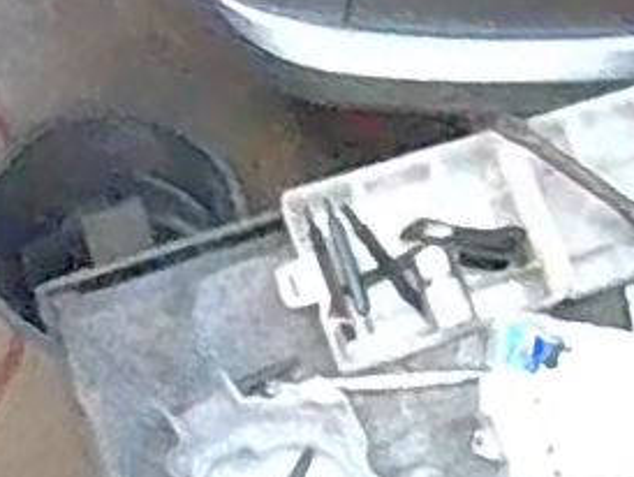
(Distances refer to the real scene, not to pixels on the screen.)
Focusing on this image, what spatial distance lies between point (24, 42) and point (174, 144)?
0.318 metres

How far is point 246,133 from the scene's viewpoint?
5.033 ft

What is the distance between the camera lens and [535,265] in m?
0.619

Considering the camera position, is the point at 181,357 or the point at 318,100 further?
the point at 318,100

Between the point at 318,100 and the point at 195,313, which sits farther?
the point at 318,100

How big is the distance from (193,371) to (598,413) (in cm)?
17.4

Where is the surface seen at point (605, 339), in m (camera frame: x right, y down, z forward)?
(0.123, 0.043, 0.586)

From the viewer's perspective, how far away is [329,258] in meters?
0.610

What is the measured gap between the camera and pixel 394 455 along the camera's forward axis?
0.594 m

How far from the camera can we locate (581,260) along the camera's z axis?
0.624m

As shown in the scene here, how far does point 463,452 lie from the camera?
0.598m

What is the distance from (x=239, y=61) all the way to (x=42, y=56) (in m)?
0.231

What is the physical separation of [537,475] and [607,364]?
5.6 cm

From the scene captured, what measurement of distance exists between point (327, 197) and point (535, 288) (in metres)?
0.102

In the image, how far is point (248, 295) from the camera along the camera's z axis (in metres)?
0.621

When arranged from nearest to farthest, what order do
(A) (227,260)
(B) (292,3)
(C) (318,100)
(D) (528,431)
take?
(D) (528,431), (A) (227,260), (B) (292,3), (C) (318,100)

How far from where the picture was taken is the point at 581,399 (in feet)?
1.891

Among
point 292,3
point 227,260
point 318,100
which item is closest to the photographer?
point 227,260

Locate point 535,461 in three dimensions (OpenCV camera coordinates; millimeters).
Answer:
(92, 94, 573)

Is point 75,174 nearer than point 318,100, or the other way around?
point 75,174

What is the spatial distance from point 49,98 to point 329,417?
3.519 ft

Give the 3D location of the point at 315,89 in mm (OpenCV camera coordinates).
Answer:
(-1, -167, 1547)

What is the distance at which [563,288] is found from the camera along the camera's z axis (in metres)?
0.617
